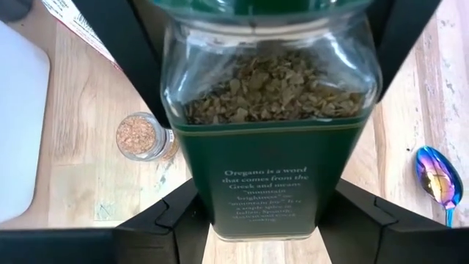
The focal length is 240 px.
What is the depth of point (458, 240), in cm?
4.0
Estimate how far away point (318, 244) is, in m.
0.222
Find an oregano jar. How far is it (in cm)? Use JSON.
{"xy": [270, 125], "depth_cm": 5.1}
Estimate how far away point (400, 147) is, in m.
0.227
